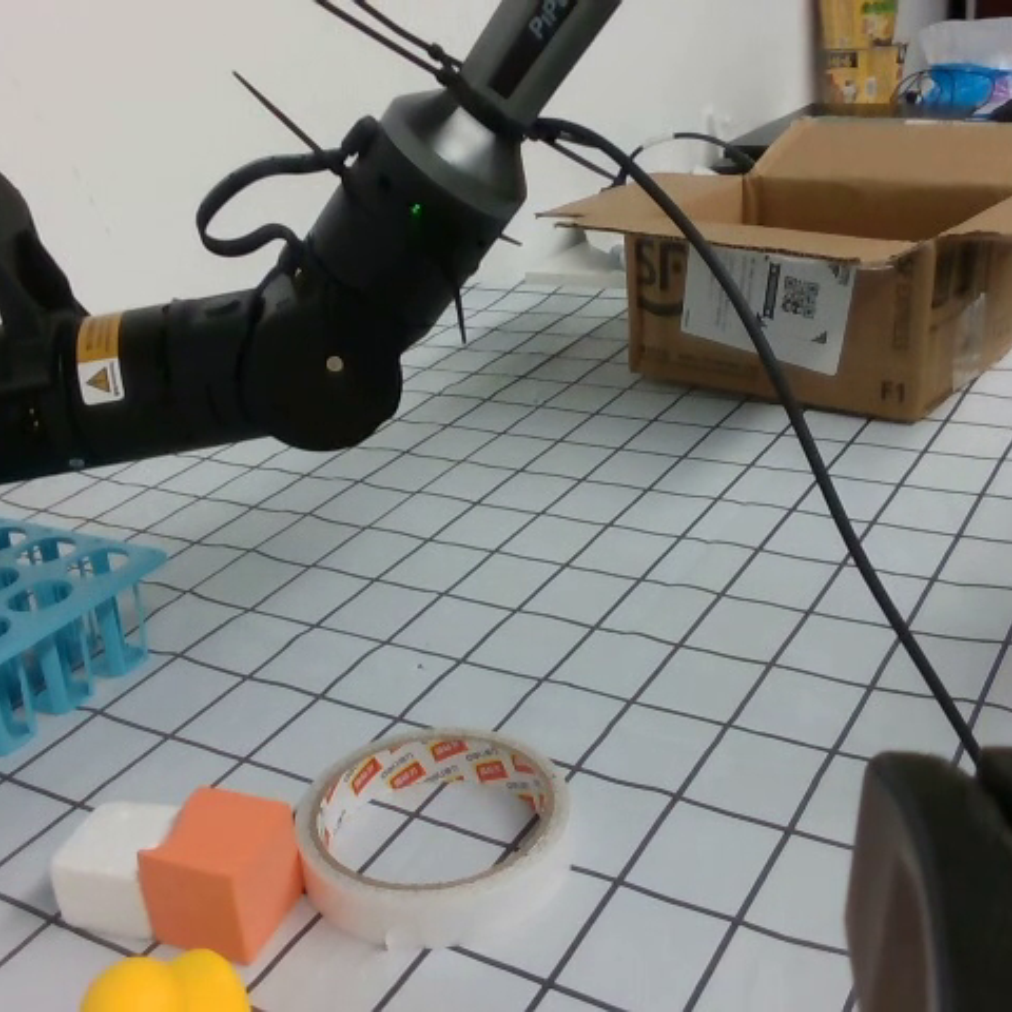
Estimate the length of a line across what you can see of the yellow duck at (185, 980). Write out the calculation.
True size ≈ 3.8 cm
Opposite edges: (95, 980), (239, 980)
Apparent size = 239 - 95 = 144 px
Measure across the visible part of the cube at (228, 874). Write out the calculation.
True size ≈ 5.4 cm
Opposite edges: (143, 852), (302, 893)
Apparent size = √((302 - 143)² + (893 - 852)²) = 164 px
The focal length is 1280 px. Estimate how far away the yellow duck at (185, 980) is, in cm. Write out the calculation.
Depth = focal length · true size / apparent size = 1280 · 3.8 / 144 = 33.8 cm
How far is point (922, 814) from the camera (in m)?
0.098
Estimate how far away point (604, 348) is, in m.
0.943
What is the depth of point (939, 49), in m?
2.117
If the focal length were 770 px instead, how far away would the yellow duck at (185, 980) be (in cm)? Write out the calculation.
Depth = focal length · true size / apparent size = 770 · 3.8 / 144 = 20.3 cm
